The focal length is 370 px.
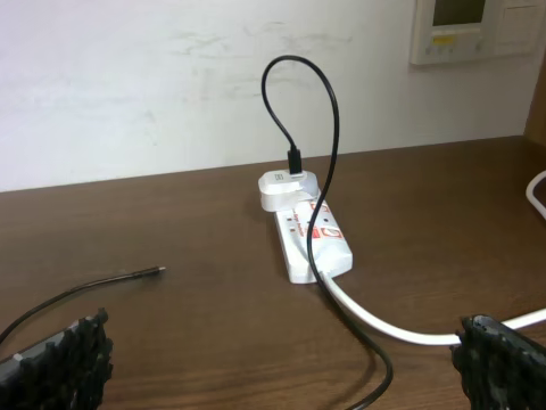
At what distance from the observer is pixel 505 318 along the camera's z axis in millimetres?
306

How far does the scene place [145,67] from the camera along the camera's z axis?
0.54 meters

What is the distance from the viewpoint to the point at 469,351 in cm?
8.8

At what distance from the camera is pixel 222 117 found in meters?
0.59

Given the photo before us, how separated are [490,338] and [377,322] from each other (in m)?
0.22

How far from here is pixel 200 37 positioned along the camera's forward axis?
52.5cm

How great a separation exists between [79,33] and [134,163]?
0.645 feet

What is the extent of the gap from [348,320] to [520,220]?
0.27m

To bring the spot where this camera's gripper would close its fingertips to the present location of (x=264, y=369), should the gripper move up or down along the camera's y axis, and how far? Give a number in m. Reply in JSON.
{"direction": "down", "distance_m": 0.090}

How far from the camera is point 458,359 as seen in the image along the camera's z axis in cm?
9.4

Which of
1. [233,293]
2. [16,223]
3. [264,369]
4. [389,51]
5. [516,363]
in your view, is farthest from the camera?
[389,51]

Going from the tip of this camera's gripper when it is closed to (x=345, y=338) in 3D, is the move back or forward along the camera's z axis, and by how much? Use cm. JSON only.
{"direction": "forward", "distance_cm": 20.6}

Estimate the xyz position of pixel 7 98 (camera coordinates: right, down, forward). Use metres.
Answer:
(-0.378, -0.152, 0.534)

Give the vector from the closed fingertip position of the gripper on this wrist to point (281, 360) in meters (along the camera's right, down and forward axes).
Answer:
(0.004, 0.086, 0.192)

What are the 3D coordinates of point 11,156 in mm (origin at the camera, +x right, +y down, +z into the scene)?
(-399, -74, 574)

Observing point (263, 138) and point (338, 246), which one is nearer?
point (338, 246)

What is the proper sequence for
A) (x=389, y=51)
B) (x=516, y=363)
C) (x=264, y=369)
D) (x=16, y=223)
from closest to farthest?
(x=516, y=363)
(x=264, y=369)
(x=16, y=223)
(x=389, y=51)

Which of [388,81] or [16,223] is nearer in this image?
[16,223]

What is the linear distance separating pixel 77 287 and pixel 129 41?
34.1cm

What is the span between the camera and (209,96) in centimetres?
56.8

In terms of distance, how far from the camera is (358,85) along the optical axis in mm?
589

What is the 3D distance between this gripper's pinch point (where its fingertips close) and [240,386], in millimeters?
203

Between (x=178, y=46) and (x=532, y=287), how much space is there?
1.710 feet

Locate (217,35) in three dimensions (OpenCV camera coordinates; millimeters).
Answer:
(-78, -241, 528)

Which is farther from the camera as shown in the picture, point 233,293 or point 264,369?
point 233,293

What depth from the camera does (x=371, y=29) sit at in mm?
549

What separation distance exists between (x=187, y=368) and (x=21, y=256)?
0.28 metres
